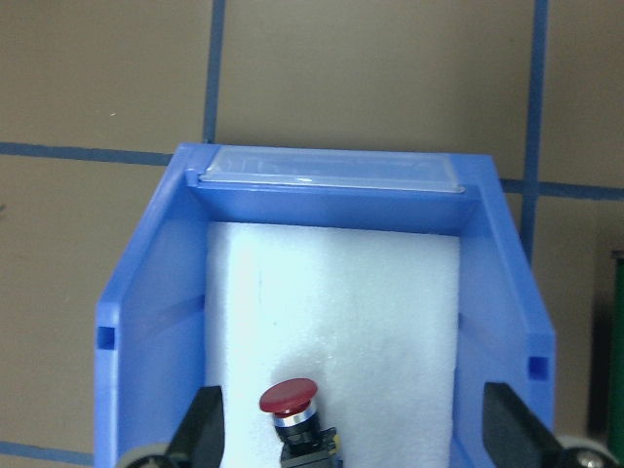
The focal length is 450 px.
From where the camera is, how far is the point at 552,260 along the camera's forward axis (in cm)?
31.8

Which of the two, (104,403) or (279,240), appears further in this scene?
(279,240)

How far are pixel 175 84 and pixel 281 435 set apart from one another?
0.258 m

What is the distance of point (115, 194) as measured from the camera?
1.125ft

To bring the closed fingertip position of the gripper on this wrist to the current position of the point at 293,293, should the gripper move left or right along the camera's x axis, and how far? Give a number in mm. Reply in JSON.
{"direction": "left", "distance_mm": 26}

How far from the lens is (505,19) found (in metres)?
0.320

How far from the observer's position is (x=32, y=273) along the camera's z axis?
1.144 feet

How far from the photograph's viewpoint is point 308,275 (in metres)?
0.303

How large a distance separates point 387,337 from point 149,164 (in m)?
0.215

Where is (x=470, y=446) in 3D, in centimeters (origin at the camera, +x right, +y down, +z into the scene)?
(9.5, 12.8, 27.5)

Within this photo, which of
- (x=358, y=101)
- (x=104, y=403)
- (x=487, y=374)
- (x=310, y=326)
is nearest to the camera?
(x=104, y=403)

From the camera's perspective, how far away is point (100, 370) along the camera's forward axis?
0.215 m

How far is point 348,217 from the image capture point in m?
0.293

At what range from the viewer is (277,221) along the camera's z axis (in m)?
0.306

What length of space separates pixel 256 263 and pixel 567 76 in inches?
9.98

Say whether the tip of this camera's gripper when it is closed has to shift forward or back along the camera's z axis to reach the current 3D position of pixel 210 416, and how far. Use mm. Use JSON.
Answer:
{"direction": "back", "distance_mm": 29}

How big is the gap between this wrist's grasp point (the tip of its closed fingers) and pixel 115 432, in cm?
12.4

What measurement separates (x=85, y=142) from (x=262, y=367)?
216 mm

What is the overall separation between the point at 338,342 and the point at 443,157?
136 mm

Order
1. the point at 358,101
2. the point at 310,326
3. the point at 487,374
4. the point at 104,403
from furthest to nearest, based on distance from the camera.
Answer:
the point at 358,101 → the point at 310,326 → the point at 487,374 → the point at 104,403

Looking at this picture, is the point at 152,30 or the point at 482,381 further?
the point at 152,30

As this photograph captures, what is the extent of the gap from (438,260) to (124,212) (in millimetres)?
232

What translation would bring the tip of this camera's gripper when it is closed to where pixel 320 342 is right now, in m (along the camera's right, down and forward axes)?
(-0.009, 0.014, 0.141)

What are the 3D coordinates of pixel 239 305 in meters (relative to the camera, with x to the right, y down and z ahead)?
(-0.051, 0.047, 0.306)

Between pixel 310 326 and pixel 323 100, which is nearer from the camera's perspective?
pixel 310 326

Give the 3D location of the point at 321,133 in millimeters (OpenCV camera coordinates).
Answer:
(5, -75, 331)

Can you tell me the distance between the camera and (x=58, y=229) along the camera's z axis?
34.7 cm
